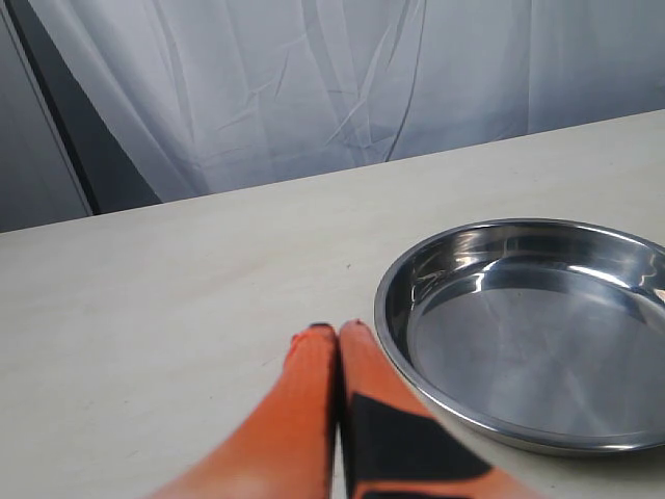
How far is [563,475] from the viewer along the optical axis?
0.295 meters

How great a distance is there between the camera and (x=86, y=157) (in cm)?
82.9

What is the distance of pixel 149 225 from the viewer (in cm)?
65.8

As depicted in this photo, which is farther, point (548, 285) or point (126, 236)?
point (126, 236)

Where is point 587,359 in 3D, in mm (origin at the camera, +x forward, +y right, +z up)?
(368, 183, -94)

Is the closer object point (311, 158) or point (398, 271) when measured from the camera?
point (398, 271)

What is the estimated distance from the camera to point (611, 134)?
72.6 cm

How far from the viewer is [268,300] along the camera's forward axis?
477 millimetres

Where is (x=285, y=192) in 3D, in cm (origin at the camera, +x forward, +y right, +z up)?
(69.4, -6.2, 4.6)

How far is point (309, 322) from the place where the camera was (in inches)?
17.46

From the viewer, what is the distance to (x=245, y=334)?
1.438 ft

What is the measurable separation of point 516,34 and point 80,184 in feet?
2.348

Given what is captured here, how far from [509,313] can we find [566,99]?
1.792 ft

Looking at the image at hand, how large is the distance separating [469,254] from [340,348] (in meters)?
0.387

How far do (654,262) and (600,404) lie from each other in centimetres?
14.2

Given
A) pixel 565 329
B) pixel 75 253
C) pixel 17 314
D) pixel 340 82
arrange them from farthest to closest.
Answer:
pixel 340 82 > pixel 75 253 > pixel 17 314 > pixel 565 329

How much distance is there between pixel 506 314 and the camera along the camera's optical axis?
418mm

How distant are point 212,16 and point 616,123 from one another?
0.599 metres

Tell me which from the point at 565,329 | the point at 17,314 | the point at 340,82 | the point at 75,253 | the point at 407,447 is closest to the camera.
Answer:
the point at 407,447

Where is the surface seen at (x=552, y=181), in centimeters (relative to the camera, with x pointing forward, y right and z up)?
(62.3, 26.8, 5.4)

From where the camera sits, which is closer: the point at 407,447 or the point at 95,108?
the point at 407,447

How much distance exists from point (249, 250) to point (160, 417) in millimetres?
230

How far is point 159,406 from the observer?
0.379 metres
